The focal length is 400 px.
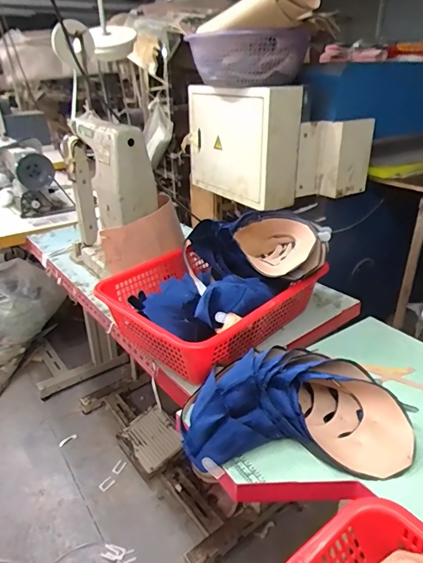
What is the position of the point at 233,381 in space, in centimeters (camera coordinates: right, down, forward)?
(3.2, 14.6, 58.8)

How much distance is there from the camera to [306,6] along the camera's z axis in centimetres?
104.1

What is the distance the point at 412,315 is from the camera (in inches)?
62.59

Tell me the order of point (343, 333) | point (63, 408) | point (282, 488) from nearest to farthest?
point (282, 488) < point (343, 333) < point (63, 408)

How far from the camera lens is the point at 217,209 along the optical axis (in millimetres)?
1861

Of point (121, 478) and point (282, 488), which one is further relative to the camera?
point (121, 478)

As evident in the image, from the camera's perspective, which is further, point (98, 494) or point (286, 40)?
point (98, 494)

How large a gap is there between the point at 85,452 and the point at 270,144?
1226 millimetres

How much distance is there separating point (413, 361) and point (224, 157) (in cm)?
98.5

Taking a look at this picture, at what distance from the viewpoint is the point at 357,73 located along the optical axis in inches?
52.28

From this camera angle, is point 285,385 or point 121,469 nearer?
point 285,385

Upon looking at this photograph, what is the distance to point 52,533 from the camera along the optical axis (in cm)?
119.5

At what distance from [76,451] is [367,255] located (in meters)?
1.341

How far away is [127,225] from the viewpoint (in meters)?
0.883

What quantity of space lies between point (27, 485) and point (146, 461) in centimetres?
39.0

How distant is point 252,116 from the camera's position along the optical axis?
1246mm

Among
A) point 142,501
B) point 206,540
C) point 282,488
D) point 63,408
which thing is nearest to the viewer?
point 282,488

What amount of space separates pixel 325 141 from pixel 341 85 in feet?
0.604

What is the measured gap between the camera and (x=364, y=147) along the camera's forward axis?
1343 mm

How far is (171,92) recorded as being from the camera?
2.380 metres

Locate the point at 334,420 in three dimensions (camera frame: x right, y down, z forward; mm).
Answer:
(184, 208, 604)

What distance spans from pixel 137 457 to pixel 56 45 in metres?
1.232

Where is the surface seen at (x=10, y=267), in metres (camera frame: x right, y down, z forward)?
(-0.820, -0.058, 1.644)
